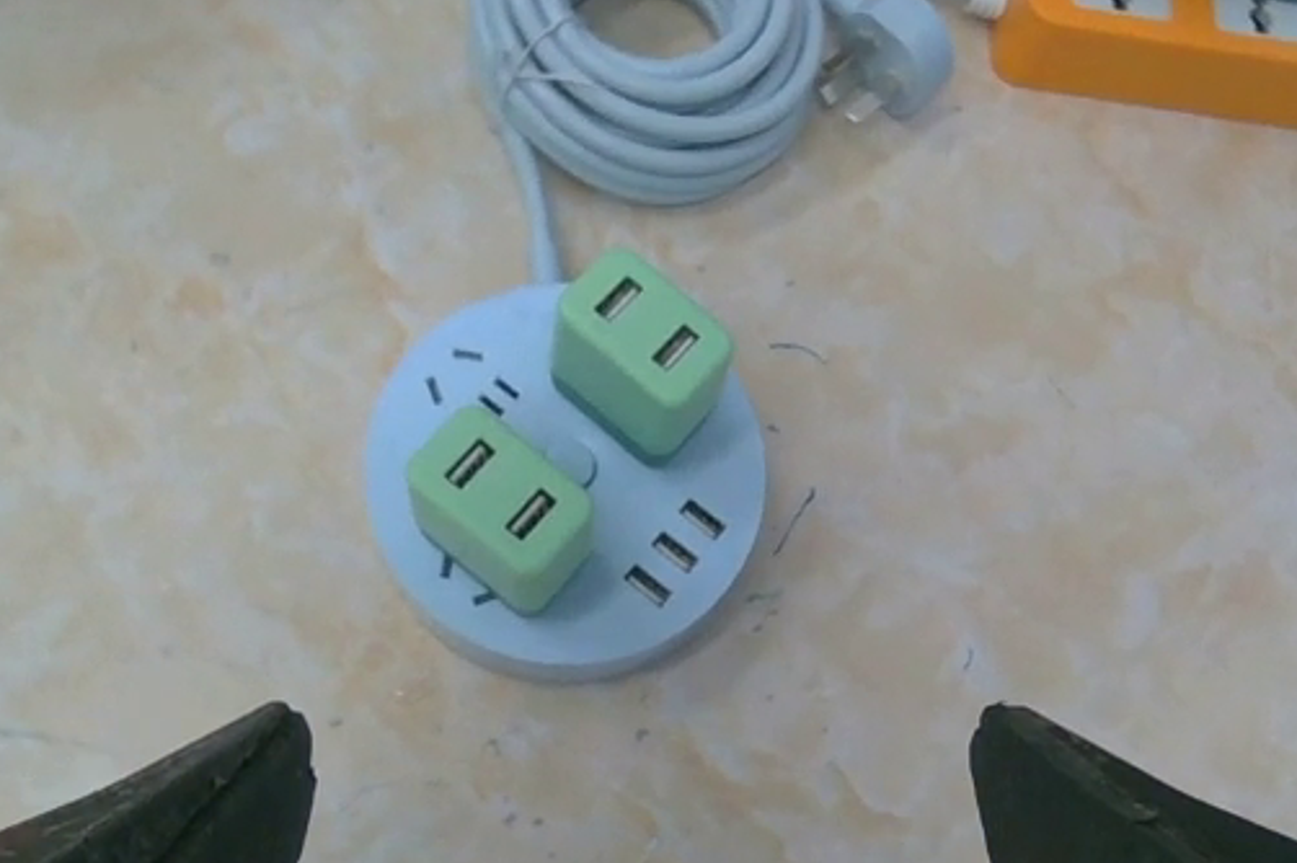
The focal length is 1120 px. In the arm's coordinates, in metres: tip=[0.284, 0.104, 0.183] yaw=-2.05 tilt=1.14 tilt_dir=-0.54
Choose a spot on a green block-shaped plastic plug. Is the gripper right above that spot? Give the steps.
Green block-shaped plastic plug: pixel (642, 342)
Going straight down, the gripper lands at: (567, 813)
Offset right in the picture ≈ 0.010 m
Offset up in the picture ≈ 0.103 m
Picture right, in the arm's axes = (cos(yaw), sin(yaw)) = (cos(-2.05), sin(-2.05)) = (-0.461, -0.887)
Picture up, in the arm's axes = (-sin(yaw), cos(yaw)) = (0.887, -0.461)
Move = offset right × picture right + offset up × picture up = 0.010 × (-0.461, -0.887) + 0.103 × (0.887, -0.461) = (0.087, -0.056) m
New position = tip + move = (0.284, 0.104) + (0.087, -0.056) = (0.371, 0.048) m
Length of the move = √(0.087² + (-0.056)²) = 0.103 m
Lined up (within 0.02 m)? 0.103 ≥ 0.02, so no
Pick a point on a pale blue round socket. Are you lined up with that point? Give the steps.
Pale blue round socket: pixel (605, 631)
Going straight down, the gripper lands at: (567, 813)
Offset right in the picture ≈ 0.006 m
Offset up in the picture ≈ 0.044 m
Picture right, in the arm's axes = (cos(yaw), sin(yaw)) = (cos(-2.05), sin(-2.05)) = (-0.461, -0.887)
Picture up, in the arm's axes = (-sin(yaw), cos(yaw)) = (0.887, -0.461)
Move = offset right × picture right + offset up × picture up = 0.006 × (-0.461, -0.887) + 0.044 × (0.887, -0.461) = (0.036, -0.026) m
New position = tip + move = (0.284, 0.104) + (0.036, -0.026) = (0.320, 0.078) m
Length of the move = √(0.036² + (-0.026)²) = 0.044 m
Lined up (within 0.02 m)? 0.044 ≥ 0.02, so no
